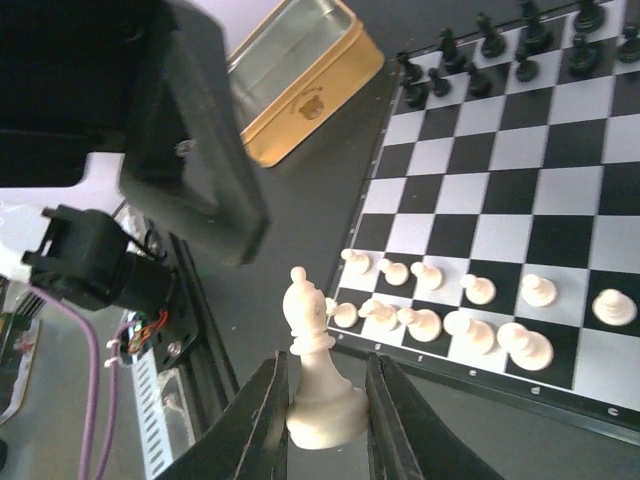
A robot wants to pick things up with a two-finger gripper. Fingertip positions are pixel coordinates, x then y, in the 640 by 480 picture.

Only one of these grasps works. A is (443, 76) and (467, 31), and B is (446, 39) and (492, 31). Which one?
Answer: A

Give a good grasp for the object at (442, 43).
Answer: [[436, 56], [469, 55]]

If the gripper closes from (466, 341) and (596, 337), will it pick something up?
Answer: No

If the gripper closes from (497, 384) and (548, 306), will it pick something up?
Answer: Yes

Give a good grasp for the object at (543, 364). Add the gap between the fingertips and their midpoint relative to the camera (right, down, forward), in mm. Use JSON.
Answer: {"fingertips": [[500, 376], [557, 320]], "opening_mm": 40, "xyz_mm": [110, 56, 200]}

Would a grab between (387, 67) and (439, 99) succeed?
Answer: No

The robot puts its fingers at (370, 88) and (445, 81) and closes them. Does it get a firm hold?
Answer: No

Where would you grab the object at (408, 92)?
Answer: [[408, 119], [413, 48]]

